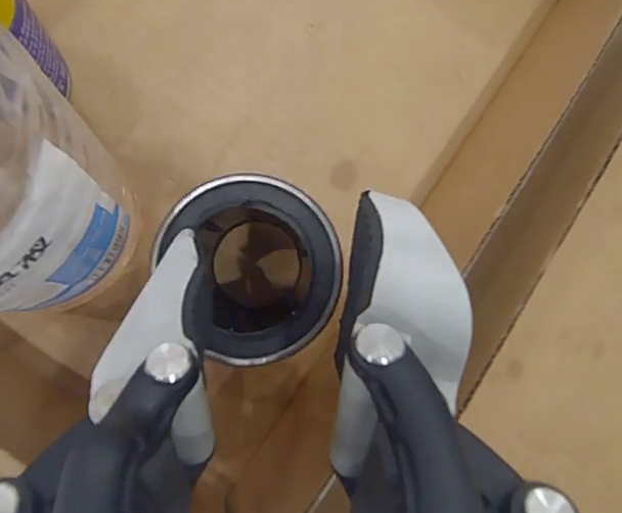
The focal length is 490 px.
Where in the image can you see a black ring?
[249, 345]

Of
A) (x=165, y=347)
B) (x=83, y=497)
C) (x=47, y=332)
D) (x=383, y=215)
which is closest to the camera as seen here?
(x=83, y=497)

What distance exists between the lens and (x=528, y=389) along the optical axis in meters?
0.218

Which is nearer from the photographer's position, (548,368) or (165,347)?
(165,347)

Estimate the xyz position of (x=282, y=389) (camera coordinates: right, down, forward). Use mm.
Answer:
(-11, 53, 196)

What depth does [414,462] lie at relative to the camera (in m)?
0.073

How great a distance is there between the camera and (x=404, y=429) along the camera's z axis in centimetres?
7.7

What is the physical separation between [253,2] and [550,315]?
0.189m

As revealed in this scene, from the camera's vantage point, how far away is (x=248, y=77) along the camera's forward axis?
0.665 feet

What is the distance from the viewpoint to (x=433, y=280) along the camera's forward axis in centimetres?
10.2

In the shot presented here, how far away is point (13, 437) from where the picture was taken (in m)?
0.125

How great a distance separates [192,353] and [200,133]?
0.129 m

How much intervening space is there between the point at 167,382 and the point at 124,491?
0.020 meters

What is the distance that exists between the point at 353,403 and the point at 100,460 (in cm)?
4.2

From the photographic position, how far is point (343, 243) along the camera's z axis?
20.5cm

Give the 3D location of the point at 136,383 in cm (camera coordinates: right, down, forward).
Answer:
(-3.0, 2.2, 8.3)

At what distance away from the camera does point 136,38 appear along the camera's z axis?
0.194 metres

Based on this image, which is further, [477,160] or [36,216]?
[477,160]
